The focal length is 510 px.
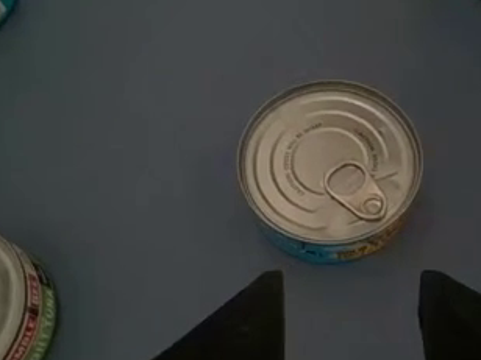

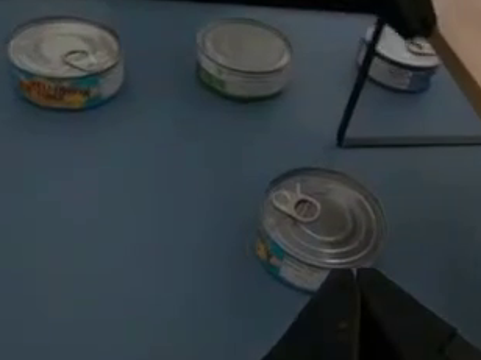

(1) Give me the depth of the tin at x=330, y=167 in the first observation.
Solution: I'd estimate 235 millimeters.
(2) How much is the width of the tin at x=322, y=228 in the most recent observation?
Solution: That'd be about 78 millimeters.
